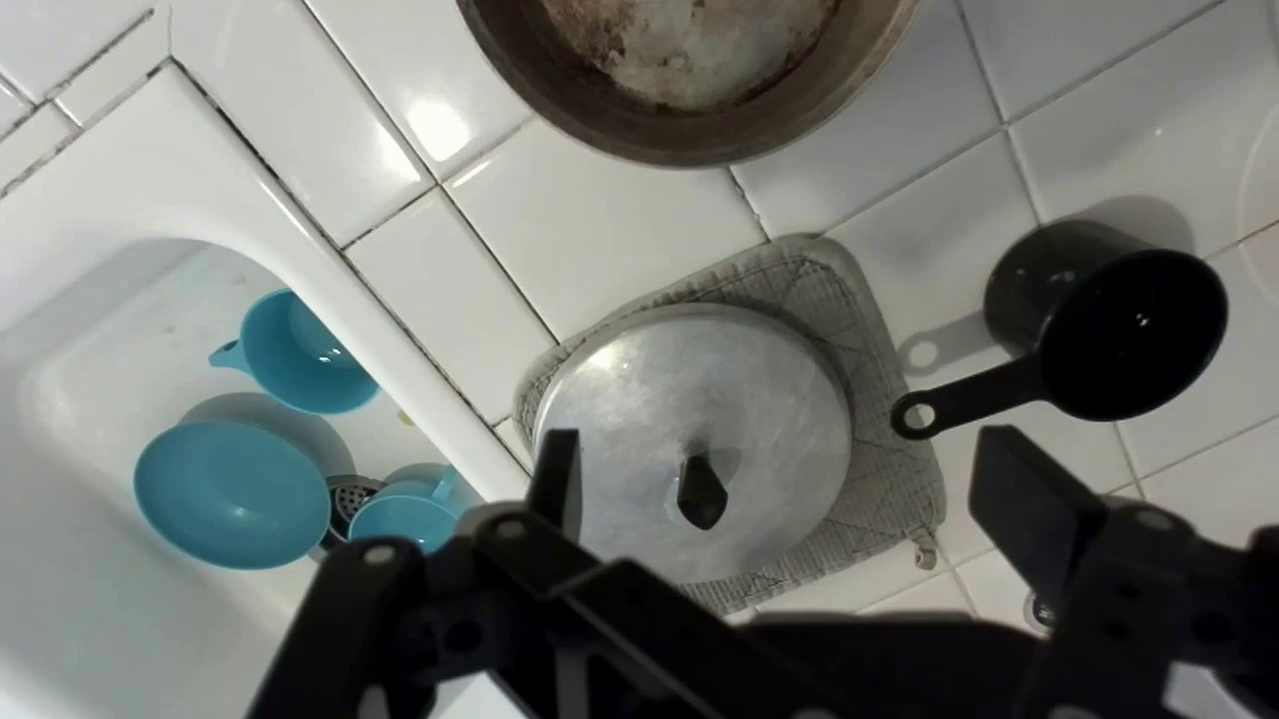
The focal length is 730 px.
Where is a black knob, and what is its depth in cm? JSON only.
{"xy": [702, 491], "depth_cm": 31.2}
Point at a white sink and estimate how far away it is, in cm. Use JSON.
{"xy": [180, 180], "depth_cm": 31.5}
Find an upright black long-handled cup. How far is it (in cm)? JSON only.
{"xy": [1129, 331], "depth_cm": 31.7}
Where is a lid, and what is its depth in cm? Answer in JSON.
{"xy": [688, 390], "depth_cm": 32.6}
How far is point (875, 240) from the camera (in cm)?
33.8
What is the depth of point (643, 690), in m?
0.082
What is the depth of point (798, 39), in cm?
29.2
